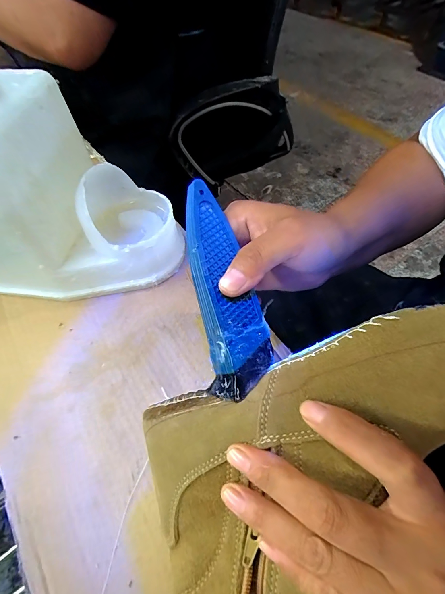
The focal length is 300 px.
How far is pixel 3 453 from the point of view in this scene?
0.239m

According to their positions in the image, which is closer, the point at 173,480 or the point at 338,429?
the point at 338,429

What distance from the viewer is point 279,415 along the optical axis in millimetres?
156

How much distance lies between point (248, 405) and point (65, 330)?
213mm

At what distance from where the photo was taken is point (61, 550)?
0.207 m

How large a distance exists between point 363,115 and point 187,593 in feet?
7.647

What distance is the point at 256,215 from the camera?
0.663ft

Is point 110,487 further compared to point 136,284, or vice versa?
point 136,284

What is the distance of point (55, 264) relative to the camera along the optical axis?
27.5 centimetres

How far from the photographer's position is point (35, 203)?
24.5cm

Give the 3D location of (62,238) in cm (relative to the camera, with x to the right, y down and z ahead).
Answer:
(-14.6, -5.4, 27.7)

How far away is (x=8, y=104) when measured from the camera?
222 millimetres

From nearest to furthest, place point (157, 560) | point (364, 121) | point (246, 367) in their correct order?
point (246, 367)
point (157, 560)
point (364, 121)

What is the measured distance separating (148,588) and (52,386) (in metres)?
0.164

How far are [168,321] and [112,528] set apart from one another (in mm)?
163

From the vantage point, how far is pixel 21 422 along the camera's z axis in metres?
0.249

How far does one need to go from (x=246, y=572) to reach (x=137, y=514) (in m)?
0.097

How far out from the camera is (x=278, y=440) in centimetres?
15.5

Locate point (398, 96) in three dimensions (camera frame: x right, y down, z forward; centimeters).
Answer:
(106.3, -120.9, 181.6)

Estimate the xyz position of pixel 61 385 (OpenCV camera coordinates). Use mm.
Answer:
(-141, 77, 264)

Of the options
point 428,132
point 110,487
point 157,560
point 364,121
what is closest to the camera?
point 157,560

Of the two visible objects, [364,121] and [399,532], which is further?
[364,121]

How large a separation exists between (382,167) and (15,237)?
34.0cm
